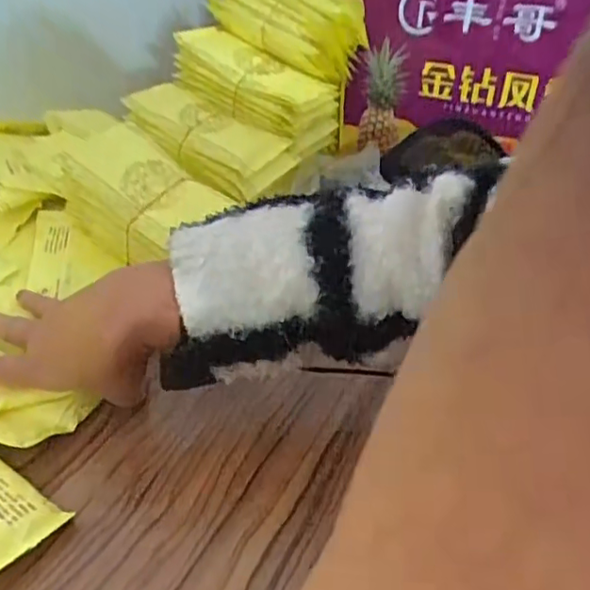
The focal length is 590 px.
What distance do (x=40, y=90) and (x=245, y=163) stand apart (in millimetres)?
560

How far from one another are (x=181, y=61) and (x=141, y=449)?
0.43 m

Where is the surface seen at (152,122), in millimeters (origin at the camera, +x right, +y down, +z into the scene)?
(-150, -180, 621)

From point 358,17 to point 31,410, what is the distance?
493 mm

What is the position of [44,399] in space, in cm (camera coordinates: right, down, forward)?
(-18.0, 7.5, 42.7)

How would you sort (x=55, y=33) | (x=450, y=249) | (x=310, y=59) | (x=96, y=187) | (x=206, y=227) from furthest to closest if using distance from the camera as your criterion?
1. (x=55, y=33)
2. (x=310, y=59)
3. (x=96, y=187)
4. (x=206, y=227)
5. (x=450, y=249)

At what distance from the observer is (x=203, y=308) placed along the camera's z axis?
0.34 m

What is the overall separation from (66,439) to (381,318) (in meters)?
0.24

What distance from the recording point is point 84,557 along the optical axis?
0.35m

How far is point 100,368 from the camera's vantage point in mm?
397

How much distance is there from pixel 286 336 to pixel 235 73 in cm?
39.7

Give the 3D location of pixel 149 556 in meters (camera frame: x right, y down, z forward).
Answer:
(-0.085, 0.153, 0.347)

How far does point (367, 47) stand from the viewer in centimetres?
68.7

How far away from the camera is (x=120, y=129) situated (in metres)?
0.56

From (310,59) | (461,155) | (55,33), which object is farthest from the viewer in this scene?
(55,33)

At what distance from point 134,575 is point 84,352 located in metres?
0.14

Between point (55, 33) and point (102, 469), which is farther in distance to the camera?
point (55, 33)

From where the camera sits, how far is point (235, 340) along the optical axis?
0.35 m

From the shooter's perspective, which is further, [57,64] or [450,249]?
[57,64]

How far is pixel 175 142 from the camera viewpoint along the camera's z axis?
2.029ft

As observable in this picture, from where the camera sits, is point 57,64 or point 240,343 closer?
point 240,343

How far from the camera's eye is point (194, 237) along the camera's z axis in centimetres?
37.2

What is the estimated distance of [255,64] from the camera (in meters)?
0.64
